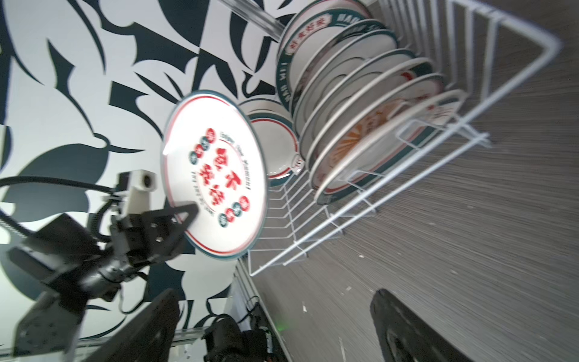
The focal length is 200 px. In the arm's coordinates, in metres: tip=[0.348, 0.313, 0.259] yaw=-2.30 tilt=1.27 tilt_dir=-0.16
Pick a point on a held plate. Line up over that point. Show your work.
Held plate: at (216, 175)
Going straight down, the gripper lands at: (487, 297)
Error right in the image ≈ -0.151 m
Error up in the image ≈ 0.130 m
Image right, in the arm's axes = (cos(yaw), sin(yaw)) = (cos(-2.30), sin(-2.30)) = (-0.666, -0.746)
Image up, in the arm's axes = (-sin(yaw), cos(yaw)) = (0.746, -0.666)
Move = error right · image right + error up · image up = -0.151 · (-0.666, -0.746) + 0.130 · (0.746, -0.666) = (0.198, 0.026) m
Goal = tip + move = (0.348, 0.313) + (0.198, 0.026) = (0.546, 0.339) m
Distance to move = √(0.198² + 0.026²) = 0.200 m
Already lined up (within 0.02 m)? 0.200 ≥ 0.02, so no
